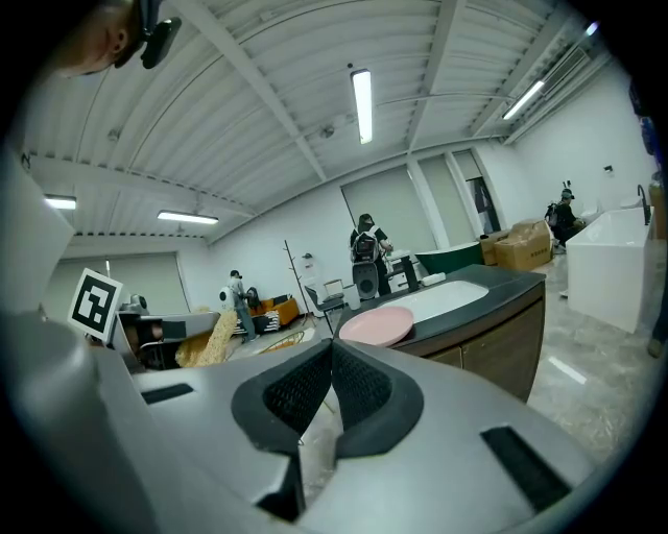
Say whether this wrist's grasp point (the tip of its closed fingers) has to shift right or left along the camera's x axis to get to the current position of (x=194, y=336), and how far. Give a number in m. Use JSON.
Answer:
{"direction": "left", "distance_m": 0.160}

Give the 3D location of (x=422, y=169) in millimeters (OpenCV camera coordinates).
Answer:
(1943, -2093, 2947)

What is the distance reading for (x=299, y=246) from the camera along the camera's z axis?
345.7 centimetres

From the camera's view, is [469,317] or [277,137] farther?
[277,137]

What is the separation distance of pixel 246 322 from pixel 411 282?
3449 mm

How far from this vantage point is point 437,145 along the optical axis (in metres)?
2.693

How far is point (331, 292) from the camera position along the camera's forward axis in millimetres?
3017

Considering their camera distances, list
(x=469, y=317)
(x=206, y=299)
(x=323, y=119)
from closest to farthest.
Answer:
(x=469, y=317) < (x=323, y=119) < (x=206, y=299)

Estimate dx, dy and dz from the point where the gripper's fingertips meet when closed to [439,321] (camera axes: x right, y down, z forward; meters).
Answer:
(0.326, 0.123, 0.305)

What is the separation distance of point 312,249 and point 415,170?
2.848 meters

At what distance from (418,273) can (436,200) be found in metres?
1.644

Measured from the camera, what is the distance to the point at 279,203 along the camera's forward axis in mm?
3514

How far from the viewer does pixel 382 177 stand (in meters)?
3.173

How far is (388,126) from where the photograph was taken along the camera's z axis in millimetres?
2139

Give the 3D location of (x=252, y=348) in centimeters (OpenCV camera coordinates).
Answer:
(-149.3, 154.7, 247.2)

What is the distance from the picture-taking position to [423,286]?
76.8cm

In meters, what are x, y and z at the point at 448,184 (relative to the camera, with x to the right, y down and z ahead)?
(2.523, -1.768, 2.851)

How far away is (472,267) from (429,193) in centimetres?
287.1

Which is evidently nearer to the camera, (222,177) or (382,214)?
(222,177)

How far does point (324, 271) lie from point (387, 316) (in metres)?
2.842

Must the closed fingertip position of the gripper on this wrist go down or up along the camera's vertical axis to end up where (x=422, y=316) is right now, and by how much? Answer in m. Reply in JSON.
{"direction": "down", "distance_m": 0.129}

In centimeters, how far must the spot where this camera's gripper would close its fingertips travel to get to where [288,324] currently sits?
349.6

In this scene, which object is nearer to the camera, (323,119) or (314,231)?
(323,119)

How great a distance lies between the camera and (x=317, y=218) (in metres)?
3.379

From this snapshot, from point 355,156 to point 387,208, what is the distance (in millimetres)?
1262

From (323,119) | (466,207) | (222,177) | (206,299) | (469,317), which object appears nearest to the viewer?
(469,317)

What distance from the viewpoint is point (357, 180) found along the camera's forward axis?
326.9 centimetres
